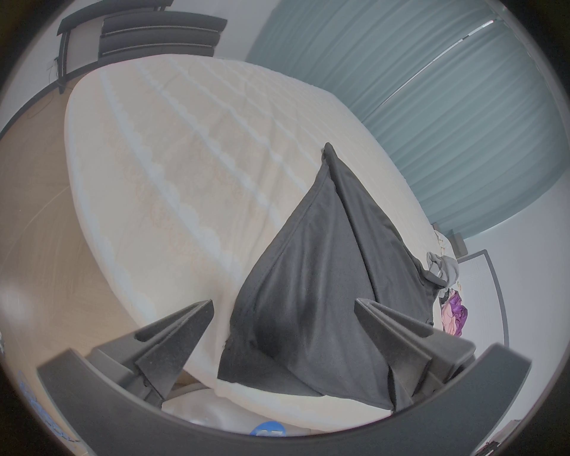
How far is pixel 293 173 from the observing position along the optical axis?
222 mm

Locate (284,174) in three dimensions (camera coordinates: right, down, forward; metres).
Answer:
(0.000, -0.076, 0.210)

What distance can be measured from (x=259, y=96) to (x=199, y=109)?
18.0 cm

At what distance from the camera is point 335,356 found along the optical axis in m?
0.13

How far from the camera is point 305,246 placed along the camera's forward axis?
0.17 m

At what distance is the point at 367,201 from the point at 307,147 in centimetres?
17.0

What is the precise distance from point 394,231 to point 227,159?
1.314 ft

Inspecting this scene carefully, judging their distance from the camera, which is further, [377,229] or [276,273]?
[377,229]

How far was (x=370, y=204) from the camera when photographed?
0.32 m

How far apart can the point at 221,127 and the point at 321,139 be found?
9.65 inches

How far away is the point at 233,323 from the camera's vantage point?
10.6 cm

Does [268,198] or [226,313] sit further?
[268,198]

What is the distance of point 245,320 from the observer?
0.362 ft

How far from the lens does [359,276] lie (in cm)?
20.1

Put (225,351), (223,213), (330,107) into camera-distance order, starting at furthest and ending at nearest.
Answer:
(330,107)
(223,213)
(225,351)

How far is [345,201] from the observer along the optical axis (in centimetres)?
25.2

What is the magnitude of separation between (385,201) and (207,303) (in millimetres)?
509

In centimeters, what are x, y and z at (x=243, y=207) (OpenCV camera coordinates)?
(-4.2, -2.1, 15.6)

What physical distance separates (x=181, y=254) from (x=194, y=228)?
25 mm

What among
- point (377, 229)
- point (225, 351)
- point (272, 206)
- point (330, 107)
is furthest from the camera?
point (330, 107)

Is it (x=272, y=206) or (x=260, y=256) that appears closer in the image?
(x=260, y=256)

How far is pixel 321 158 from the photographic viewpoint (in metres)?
0.29

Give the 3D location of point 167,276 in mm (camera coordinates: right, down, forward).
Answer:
(-90, 37, 98)
